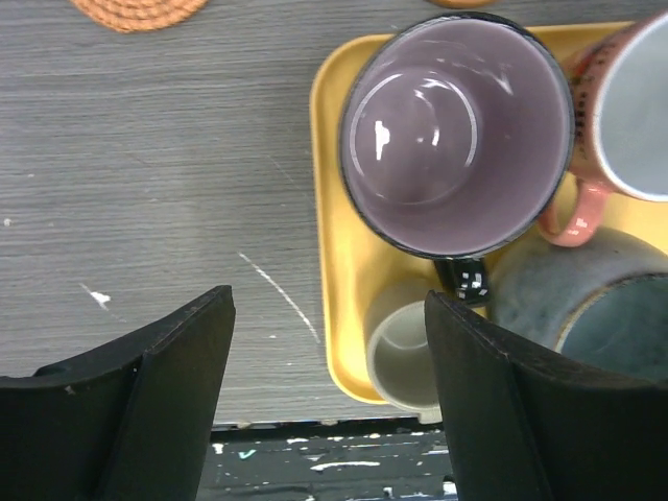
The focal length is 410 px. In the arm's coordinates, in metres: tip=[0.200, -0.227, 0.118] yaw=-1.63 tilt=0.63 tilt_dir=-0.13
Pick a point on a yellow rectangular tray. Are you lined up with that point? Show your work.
Yellow rectangular tray: at (332, 262)
Where the gripper would land, going straight down: (321, 241)
Offset right in the image ~ 0.007 m
Offset up in the image ~ -0.015 m
Image right, in the arm's axes = (cos(yaw), sin(yaw)) = (cos(-1.63), sin(-1.63)) = (-0.059, -0.998)
Image up, in the arm's axes = (-sin(yaw), cos(yaw)) = (0.998, -0.059)
Move = offset right * image right + offset up * image up = 0.007 * (-0.059, -0.998) + (-0.015) * (0.998, -0.059) = (-0.015, -0.006) m
Goal = tip + move = (0.200, -0.227) + (-0.015, -0.006) = (0.185, -0.233) m
Distance to move = sqrt((-0.015)**2 + (-0.006)**2) = 0.016 m
Lined up (within 0.02 m)? 0.016 < 0.02, so yes
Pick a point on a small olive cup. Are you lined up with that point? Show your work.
Small olive cup: at (406, 360)
Where the gripper would land, going straight down: (321, 241)
Offset right in the image ~ 0.051 m
Offset up in the image ~ -0.072 m
Image right, in the arm's axes = (cos(yaw), sin(yaw)) = (cos(-1.63), sin(-1.63)) = (-0.059, -0.998)
Image up, in the arm's axes = (-sin(yaw), cos(yaw)) = (0.998, -0.059)
Move = offset right * image right + offset up * image up = 0.051 * (-0.059, -0.998) + (-0.072) * (0.998, -0.059) = (-0.075, -0.047) m
Goal = tip + move = (0.200, -0.227) + (-0.075, -0.047) = (0.125, -0.274) m
Distance to move = sqrt((-0.075)**2 + (-0.047)**2) = 0.089 m
Lined up (within 0.02 m)? 0.089 >= 0.02, so no
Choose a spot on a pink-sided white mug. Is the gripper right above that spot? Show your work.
Pink-sided white mug: at (626, 104)
Where the gripper would land, going straight down: (321, 241)
Offset right in the image ~ 0.153 m
Offset up in the image ~ 0.076 m
Image right, in the arm's axes = (cos(yaw), sin(yaw)) = (cos(-1.63), sin(-1.63)) = (-0.059, -0.998)
Image up, in the arm's axes = (-sin(yaw), cos(yaw)) = (0.998, -0.059)
Move = offset right * image right + offset up * image up = 0.153 * (-0.059, -0.998) + 0.076 * (0.998, -0.059) = (0.067, -0.157) m
Goal = tip + move = (0.200, -0.227) + (0.067, -0.157) = (0.267, -0.384) m
Distance to move = sqrt(0.067**2 + (-0.157)**2) = 0.171 m
Lined up (within 0.02 m)? 0.171 >= 0.02, so no
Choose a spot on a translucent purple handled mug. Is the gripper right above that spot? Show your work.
Translucent purple handled mug: at (454, 125)
Where the gripper would land, going straight down: (321, 241)
Offset right in the image ~ 0.072 m
Offset up in the image ~ 0.066 m
Image right, in the arm's axes = (cos(yaw), sin(yaw)) = (cos(-1.63), sin(-1.63)) = (-0.059, -0.998)
Image up, in the arm's axes = (-sin(yaw), cos(yaw)) = (0.998, -0.059)
Move = offset right * image right + offset up * image up = 0.072 * (-0.059, -0.998) + 0.066 * (0.998, -0.059) = (0.062, -0.076) m
Goal = tip + move = (0.200, -0.227) + (0.062, -0.076) = (0.262, -0.303) m
Distance to move = sqrt(0.062**2 + (-0.076)**2) = 0.098 m
Lined up (within 0.02 m)? 0.098 >= 0.02, so no
